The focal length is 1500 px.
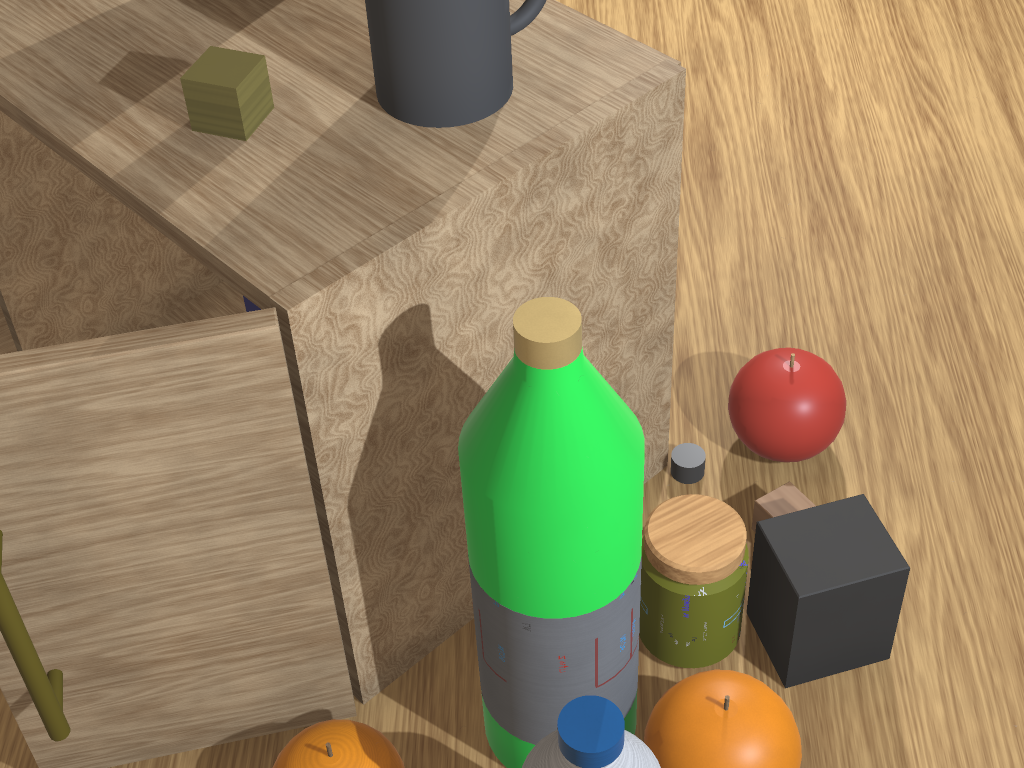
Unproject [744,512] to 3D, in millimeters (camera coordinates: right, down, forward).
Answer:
(151, 83, 978)

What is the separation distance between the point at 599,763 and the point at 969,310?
1.890ft

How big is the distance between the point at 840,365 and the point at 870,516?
233 millimetres

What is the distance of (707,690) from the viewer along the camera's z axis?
0.792m

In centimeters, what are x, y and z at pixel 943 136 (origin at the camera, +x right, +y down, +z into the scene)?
(36.2, -20.8, 126.3)

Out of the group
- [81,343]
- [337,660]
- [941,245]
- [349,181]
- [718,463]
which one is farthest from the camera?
[941,245]

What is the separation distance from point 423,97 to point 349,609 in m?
0.279

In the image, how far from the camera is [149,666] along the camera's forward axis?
2.635 feet

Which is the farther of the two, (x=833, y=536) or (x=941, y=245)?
(x=941, y=245)

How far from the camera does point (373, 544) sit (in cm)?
80.8

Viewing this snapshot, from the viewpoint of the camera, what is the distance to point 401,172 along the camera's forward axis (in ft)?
2.424

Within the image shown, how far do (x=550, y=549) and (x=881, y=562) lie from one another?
9.21 inches

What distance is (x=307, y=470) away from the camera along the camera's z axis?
727 millimetres

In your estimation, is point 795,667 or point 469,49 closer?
point 469,49

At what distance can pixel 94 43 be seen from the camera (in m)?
0.837

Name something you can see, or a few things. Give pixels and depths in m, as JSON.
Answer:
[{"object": "bottle", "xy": [552, 533], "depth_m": 0.687}, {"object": "box", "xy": [825, 589], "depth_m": 0.822}]

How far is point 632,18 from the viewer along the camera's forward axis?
141.7 centimetres

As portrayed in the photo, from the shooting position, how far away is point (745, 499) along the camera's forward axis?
3.233 ft
